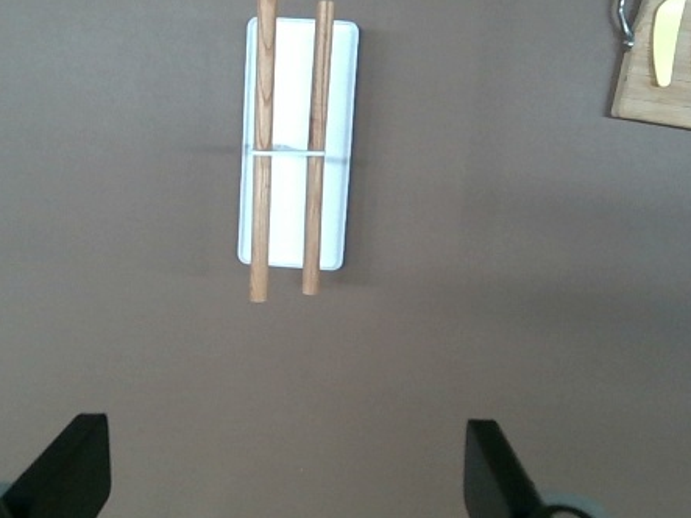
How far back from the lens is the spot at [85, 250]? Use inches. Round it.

~24 in

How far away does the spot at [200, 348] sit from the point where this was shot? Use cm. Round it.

~63 cm

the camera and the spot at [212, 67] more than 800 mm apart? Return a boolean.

False

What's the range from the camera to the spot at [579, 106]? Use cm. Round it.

~58 cm

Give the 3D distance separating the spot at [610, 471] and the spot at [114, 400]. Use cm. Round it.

~53 cm

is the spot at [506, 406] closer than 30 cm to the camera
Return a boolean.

False

